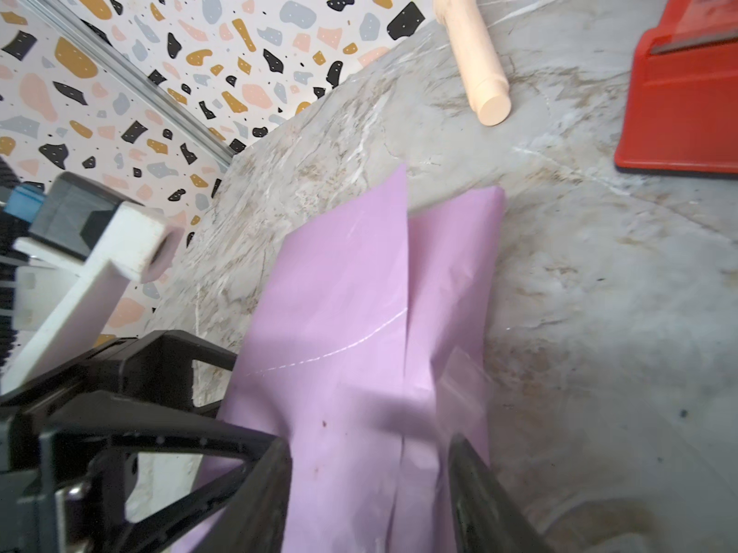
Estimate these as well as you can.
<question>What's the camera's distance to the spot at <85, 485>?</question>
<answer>10.6 cm.</answer>
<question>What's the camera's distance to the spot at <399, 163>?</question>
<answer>31.7 cm.</answer>
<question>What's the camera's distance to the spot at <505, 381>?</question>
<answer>16.6 cm.</answer>
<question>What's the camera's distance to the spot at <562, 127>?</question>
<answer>21.6 cm.</answer>
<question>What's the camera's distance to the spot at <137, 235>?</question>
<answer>13.7 cm.</answer>
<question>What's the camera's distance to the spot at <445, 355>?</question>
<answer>11.8 cm.</answer>
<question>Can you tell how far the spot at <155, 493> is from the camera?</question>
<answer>32.1 cm.</answer>
